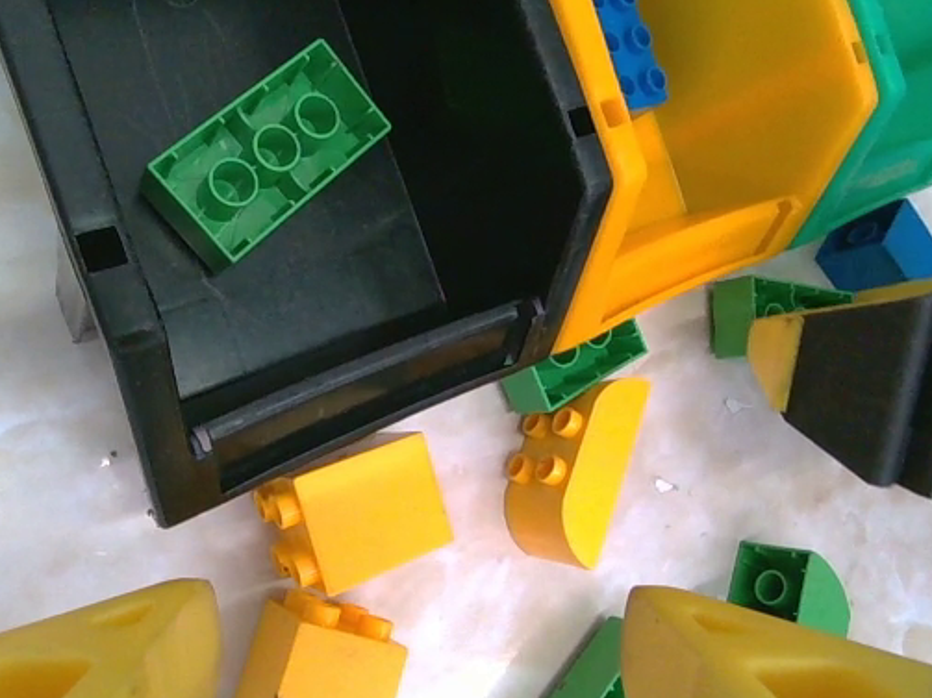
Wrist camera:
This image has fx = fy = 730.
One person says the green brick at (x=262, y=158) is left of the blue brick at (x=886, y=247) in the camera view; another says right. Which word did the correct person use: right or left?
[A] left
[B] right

A

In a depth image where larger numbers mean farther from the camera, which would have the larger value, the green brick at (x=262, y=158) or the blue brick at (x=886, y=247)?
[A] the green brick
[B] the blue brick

B

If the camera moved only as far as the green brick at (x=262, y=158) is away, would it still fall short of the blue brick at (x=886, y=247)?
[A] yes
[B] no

A

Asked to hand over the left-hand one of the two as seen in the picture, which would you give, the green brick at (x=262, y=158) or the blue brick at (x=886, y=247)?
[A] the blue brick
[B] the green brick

B

